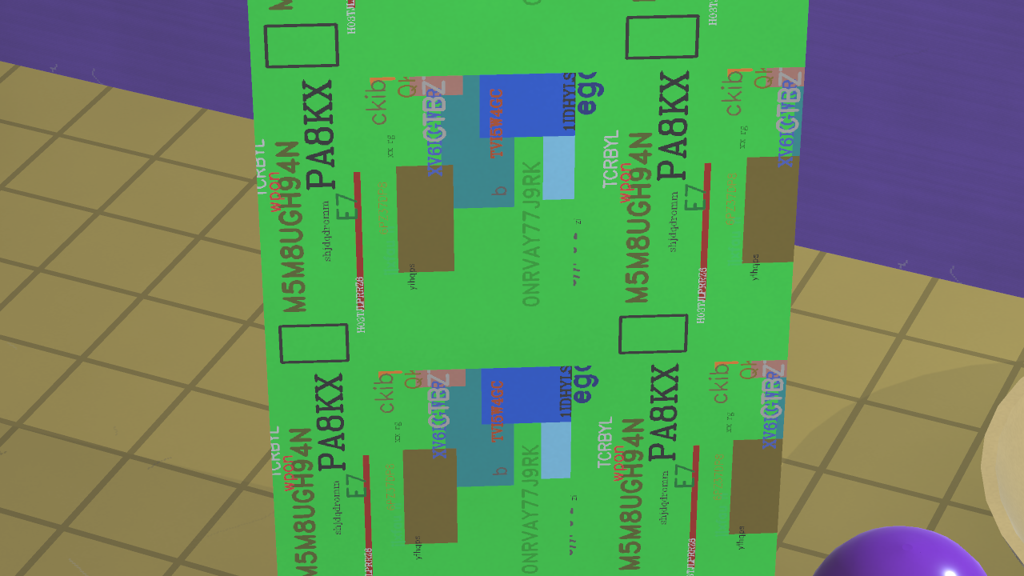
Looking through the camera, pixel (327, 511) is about 57.1 cm away.
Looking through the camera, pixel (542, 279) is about 54.5 cm away.
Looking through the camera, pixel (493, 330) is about 55.0 cm away.
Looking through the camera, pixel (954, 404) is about 72.0 cm away.
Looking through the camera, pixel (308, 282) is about 54.3 cm away.
